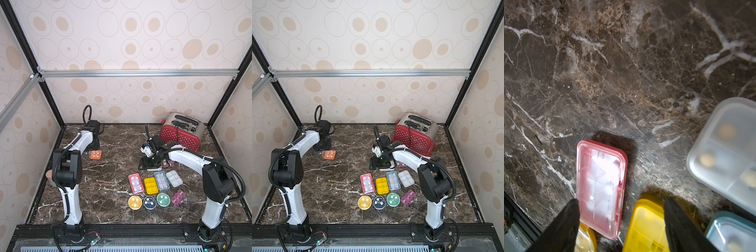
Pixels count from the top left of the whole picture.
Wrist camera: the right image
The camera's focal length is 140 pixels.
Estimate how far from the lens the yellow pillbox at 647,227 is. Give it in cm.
It's about 15.4 cm away.
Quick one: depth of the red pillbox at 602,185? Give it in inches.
That's 6.5 in.
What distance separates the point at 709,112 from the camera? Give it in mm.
Estimated at 131 mm.
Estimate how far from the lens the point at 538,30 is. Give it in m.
Roughly 0.188 m from the viewpoint.
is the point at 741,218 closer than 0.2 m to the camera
Yes.
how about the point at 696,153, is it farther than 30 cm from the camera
No.
